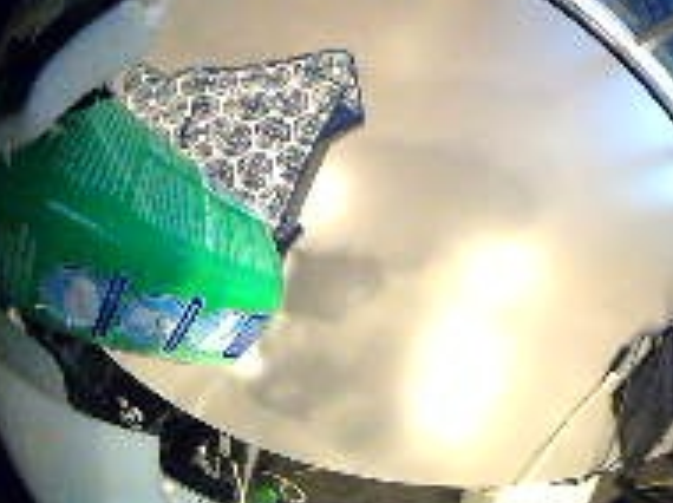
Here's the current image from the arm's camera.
Operator: If I'm looking through this camera, how far away is pixel (430, 33)? Roughly is fine.
Robot: ~0.32 metres
Operator: Let me know the depth of pixel (402, 76). Roughly is fine.
Robot: ~0.32 metres
Operator: Please report the distance between the lens and pixel (572, 136). Roughly is fine.
Robot: ~0.30 metres
